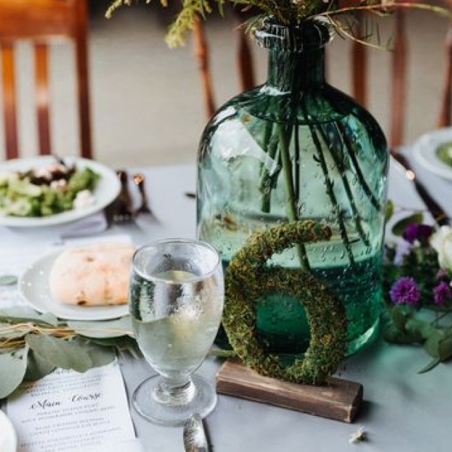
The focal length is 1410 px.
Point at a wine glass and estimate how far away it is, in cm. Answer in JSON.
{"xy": [176, 324], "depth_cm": 117.6}
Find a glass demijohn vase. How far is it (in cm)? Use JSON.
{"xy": [298, 181], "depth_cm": 125.4}
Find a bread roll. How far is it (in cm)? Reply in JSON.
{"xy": [92, 275], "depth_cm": 134.9}
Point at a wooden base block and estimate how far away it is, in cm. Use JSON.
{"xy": [292, 392], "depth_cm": 123.1}
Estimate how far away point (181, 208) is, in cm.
158.3
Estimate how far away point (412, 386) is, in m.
1.265
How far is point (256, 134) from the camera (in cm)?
126.1
